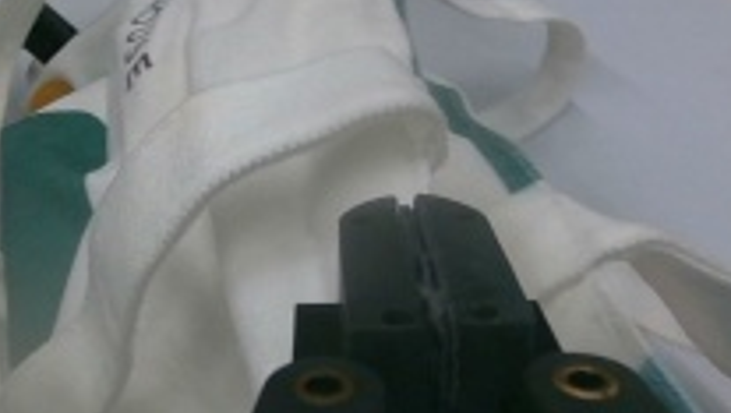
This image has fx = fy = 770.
| depth to the surface at (439, 262) | 9 cm. |
| depth to the surface at (503, 54) | 38 cm. |
| depth to the surface at (602, 111) | 35 cm. |
